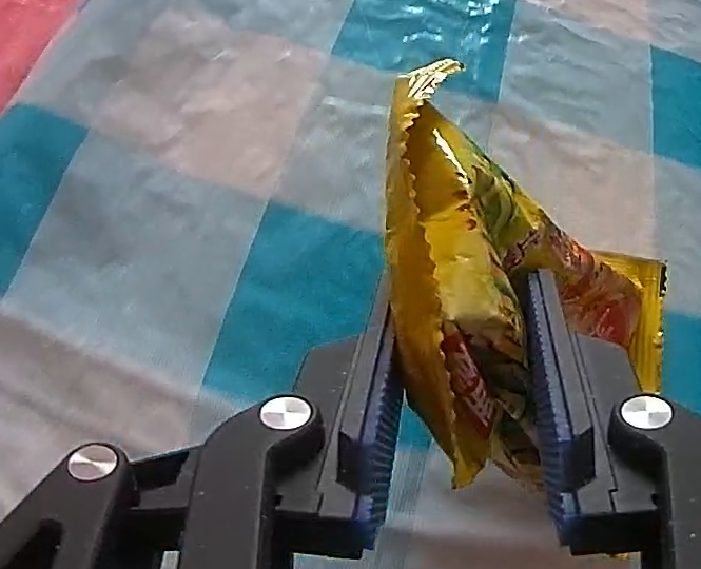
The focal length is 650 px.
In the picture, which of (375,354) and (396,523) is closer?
(375,354)

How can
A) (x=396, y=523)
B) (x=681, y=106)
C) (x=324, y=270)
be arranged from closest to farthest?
(x=396, y=523), (x=324, y=270), (x=681, y=106)

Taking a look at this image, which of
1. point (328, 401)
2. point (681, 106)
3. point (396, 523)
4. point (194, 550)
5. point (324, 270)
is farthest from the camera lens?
point (681, 106)

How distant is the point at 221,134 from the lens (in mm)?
181

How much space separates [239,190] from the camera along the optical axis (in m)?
0.175

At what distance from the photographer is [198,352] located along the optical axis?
0.157m

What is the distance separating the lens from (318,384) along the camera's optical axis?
0.095 meters

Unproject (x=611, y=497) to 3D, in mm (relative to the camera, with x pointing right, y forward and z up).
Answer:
(30, 72, -27)

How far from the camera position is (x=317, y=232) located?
173 millimetres

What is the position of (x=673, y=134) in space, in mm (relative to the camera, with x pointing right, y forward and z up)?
(112, 201, 49)

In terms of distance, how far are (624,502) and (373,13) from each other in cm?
18.3

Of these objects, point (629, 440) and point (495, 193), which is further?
point (495, 193)

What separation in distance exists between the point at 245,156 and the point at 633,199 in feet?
0.392

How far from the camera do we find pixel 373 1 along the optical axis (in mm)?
208

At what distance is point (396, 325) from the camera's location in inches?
4.08

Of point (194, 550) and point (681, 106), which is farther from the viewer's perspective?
point (681, 106)

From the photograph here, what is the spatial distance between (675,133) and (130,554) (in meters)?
0.208

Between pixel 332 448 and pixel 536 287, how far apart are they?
0.046m

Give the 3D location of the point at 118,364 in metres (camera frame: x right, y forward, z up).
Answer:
(-0.057, 0.153, -0.022)

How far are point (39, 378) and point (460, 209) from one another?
11.3 cm

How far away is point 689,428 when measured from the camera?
0.074 m

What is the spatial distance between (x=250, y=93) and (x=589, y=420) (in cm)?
14.4

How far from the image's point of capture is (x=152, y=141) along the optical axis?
6.96 inches
